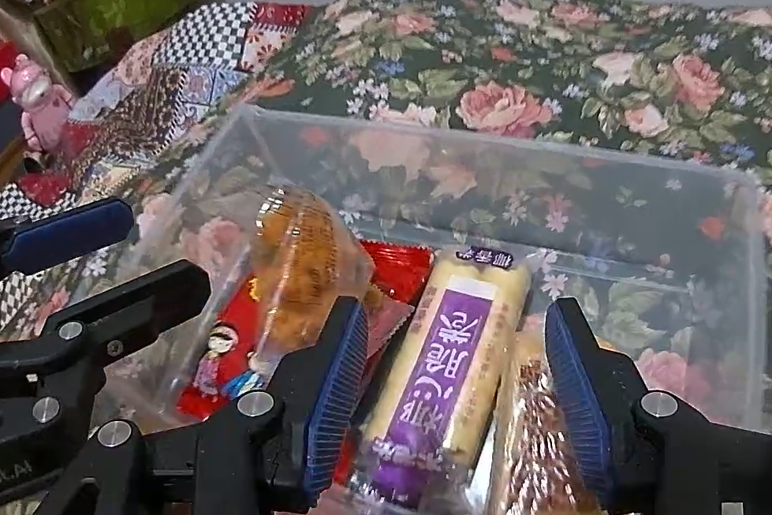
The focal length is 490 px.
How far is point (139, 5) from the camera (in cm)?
116.6
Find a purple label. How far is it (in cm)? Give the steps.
Pixel: (486, 256)
Opposite edges: (458, 251), (514, 261)
Apparent span = sqrt((514 - 458)**2 + (261 - 251)**2) = 57 px
Actual span ~ 2.6 cm
Distance = focal length * actual span / apparent span = 490 * 2.6 / 57 = 22.4 cm
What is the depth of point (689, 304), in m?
0.217
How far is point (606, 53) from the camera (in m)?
0.409
